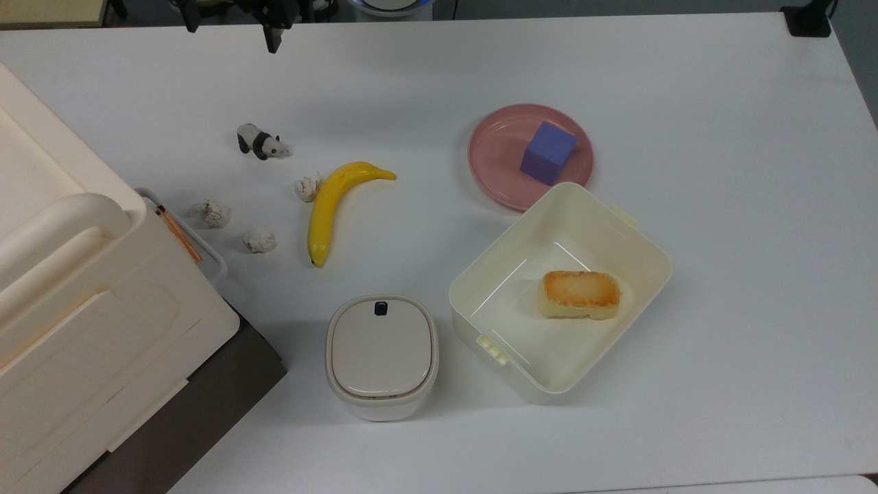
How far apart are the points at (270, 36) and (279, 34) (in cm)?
1.0
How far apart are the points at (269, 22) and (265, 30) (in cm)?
1.5
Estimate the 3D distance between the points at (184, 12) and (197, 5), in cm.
2.1
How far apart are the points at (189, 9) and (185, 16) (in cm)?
0.8
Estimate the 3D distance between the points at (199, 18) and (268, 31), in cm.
9.5
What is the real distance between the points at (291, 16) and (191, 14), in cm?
11.8
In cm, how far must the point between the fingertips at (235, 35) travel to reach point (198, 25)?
4.2
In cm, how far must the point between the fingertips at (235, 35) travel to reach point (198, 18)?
4.3
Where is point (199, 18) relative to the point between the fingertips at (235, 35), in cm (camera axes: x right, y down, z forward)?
-3.9, -1.8, -0.1
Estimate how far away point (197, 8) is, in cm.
65.6
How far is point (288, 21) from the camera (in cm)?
61.0
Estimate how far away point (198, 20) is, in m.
0.665
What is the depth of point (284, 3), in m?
0.592
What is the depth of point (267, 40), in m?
0.642
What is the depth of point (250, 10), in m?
0.600
